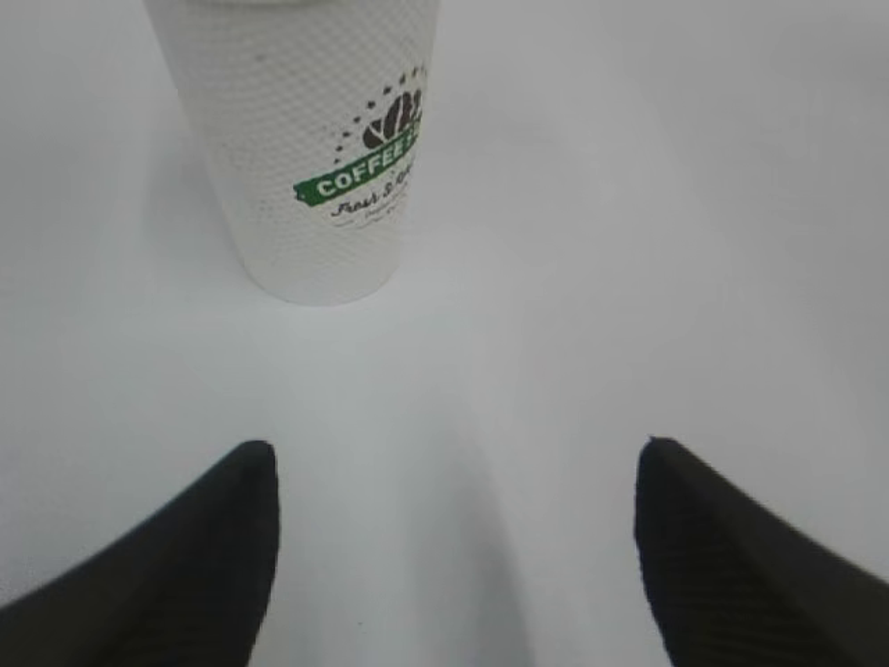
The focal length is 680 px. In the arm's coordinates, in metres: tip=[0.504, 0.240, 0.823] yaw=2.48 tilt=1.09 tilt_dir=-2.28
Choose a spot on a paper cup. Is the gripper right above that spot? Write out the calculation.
Paper cup: at (303, 91)
Where the gripper would land: (427, 618)
Gap right in the image ≈ -0.038 m
Gap up in the image ≈ 0.088 m
Image right, in the arm's axes = (cos(yaw), sin(yaw)) = (cos(2.48), sin(2.48)) = (-0.789, 0.614)
Image up, in the arm's axes = (-sin(yaw), cos(yaw)) = (-0.614, -0.789)
Move = gap right * image right + gap up * image up = -0.038 * (-0.789, 0.614) + 0.088 * (-0.614, -0.789) = (-0.024, -0.093) m
New position = tip + move = (0.504, 0.240) + (-0.024, -0.093) = (0.480, 0.147) m
Length of the move = sqrt((-0.024)^2 + (-0.093)^2) = 0.096 m
Lined up (within 0.02 m)? 0.096 >= 0.02, so no
